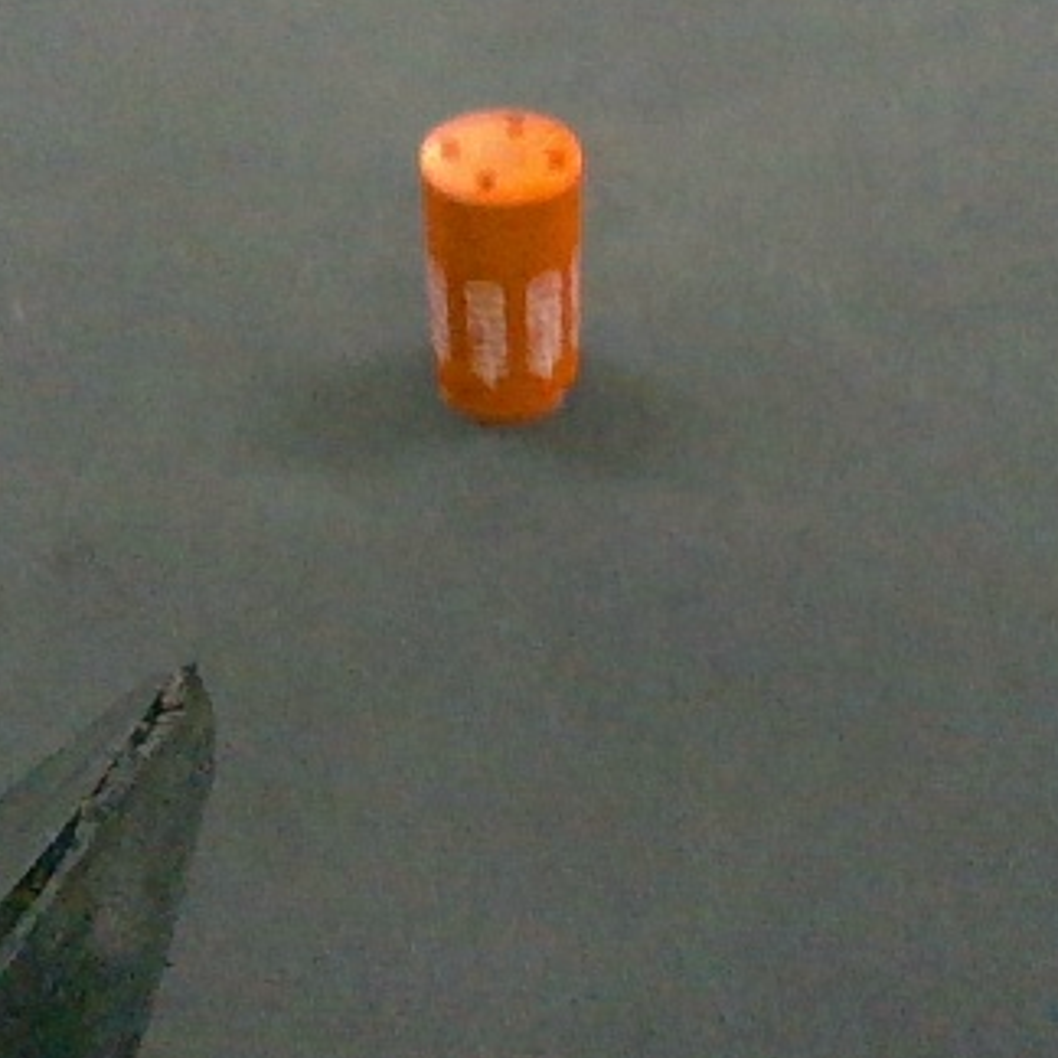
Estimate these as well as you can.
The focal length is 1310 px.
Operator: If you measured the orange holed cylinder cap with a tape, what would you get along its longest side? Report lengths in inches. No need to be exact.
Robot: 4 inches
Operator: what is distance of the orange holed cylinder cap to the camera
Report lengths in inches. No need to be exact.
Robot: 14 inches
